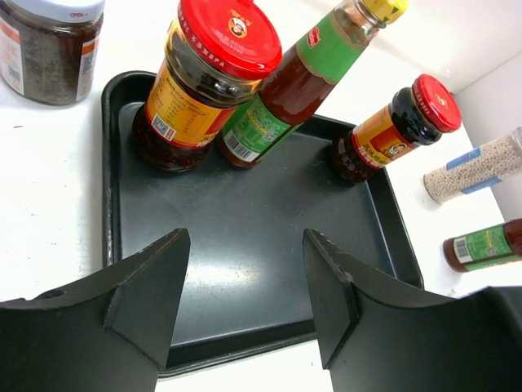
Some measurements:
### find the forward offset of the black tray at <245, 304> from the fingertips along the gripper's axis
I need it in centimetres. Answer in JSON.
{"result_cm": 2.1}

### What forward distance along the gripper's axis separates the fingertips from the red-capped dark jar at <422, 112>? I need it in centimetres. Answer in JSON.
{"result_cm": 17.4}

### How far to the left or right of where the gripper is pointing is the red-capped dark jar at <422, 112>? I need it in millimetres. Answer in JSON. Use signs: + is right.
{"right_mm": 165}

